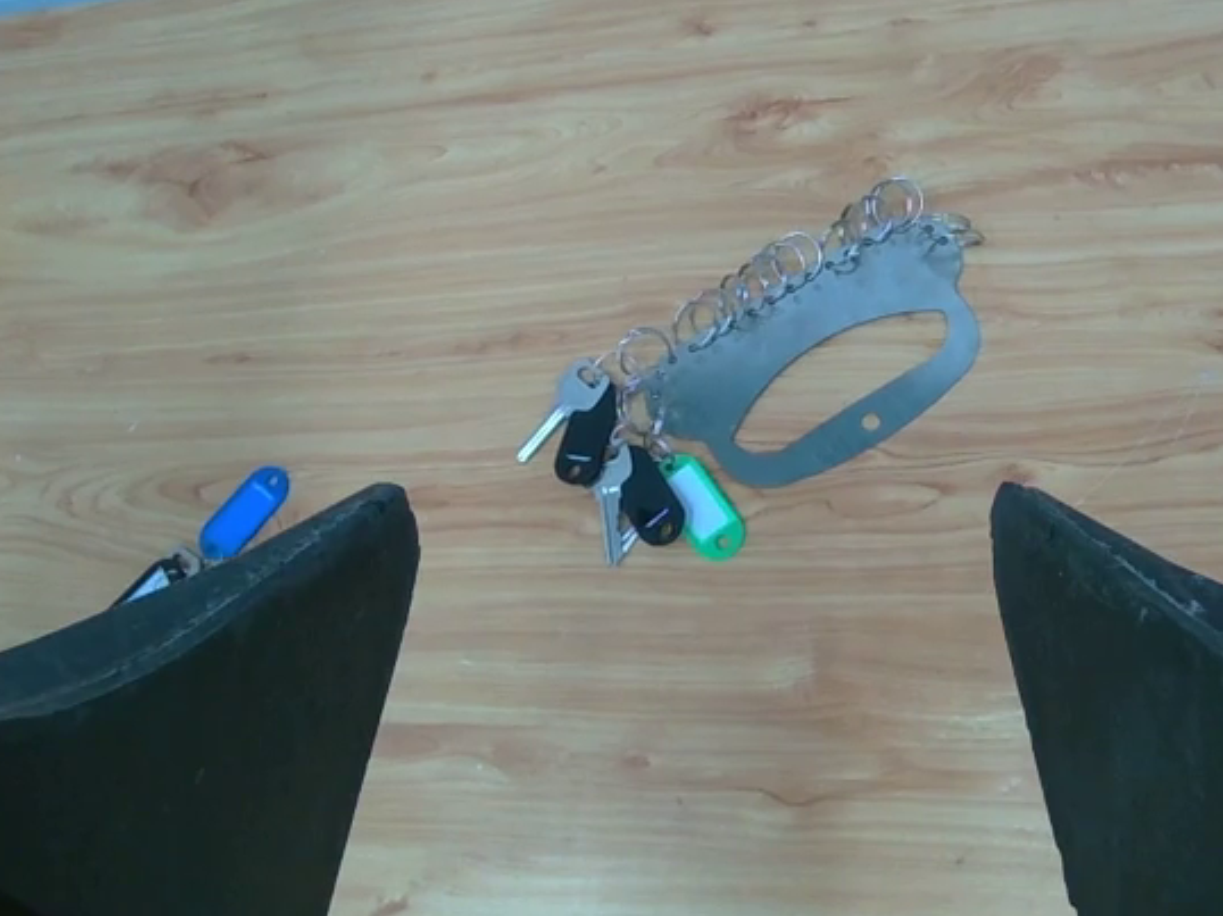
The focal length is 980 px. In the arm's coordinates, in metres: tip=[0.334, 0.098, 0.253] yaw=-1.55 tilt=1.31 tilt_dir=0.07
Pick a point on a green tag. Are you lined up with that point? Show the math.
Green tag: at (708, 512)
Going straight down, the gripper lands at: (825, 700)
Gap right in the image ~ -0.042 m
Gap up in the image ~ 0.074 m
Image right, in the arm's axes = (cos(yaw), sin(yaw)) = (cos(-1.55), sin(-1.55)) = (0.021, -1.000)
Image up, in the arm's axes = (-sin(yaw), cos(yaw)) = (1.000, 0.021)
Move = gap right * image right + gap up * image up = -0.042 * (0.021, -1.000) + 0.074 * (1.000, 0.021) = (0.073, 0.044) m
New position = tip + move = (0.334, 0.098) + (0.073, 0.044) = (0.407, 0.142) m
Distance to move = sqrt(0.073**2 + 0.044**2) = 0.085 m
Lined up (within 0.02 m)? 0.085 >= 0.02, so no
